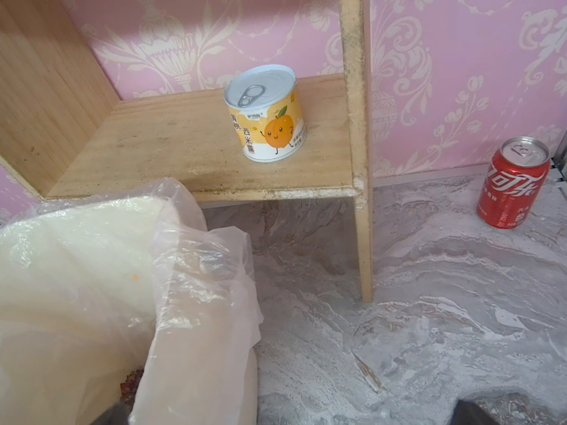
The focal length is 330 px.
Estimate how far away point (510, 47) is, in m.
0.456
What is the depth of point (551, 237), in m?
0.474
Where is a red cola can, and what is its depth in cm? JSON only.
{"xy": [518, 169], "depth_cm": 41.7}
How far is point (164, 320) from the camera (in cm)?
20.4
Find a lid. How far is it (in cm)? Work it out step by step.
Pixel: (262, 85)
Edges: (227, 104), (293, 71)
Span in the image = sqrt((293 - 227)**2 + (104 - 71)**2) = 74 px
Real span ~ 7.3 cm
Depth = focal length * real span / span in the image = 330 * 7.3 / 74 = 32.6 cm
